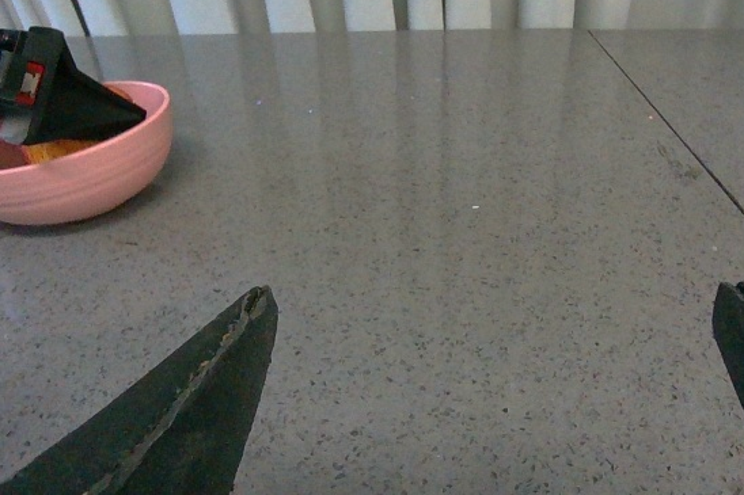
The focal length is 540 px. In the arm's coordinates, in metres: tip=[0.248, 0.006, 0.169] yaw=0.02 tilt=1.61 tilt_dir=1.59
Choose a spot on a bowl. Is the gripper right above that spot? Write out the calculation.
Bowl: pixel (75, 162)
Going straight down, the gripper lands: below the picture
Error right in the picture ≈ -0.201 m
Error up in the picture ≈ 0.174 m
Picture right, in the arm's axes = (cos(yaw), sin(yaw)) = (cos(0.02), sin(0.02)) = (1.000, 0.020)
Picture up, in the arm's axes = (-sin(yaw), cos(yaw)) = (-0.020, 1.000)
Move = error right × picture right + error up × picture up = -0.201 × (1.000, 0.020) + 0.174 × (-0.020, 1.000) = (-0.204, 0.170) m
Goal = tip + move = (0.248, 0.006) + (-0.204, 0.170) = (0.044, 0.176) m
Distance to move = √((-0.204)² + 0.170²) = 0.266 m
Lined up (within 0.02 m)? 0.266 ≥ 0.02, so no
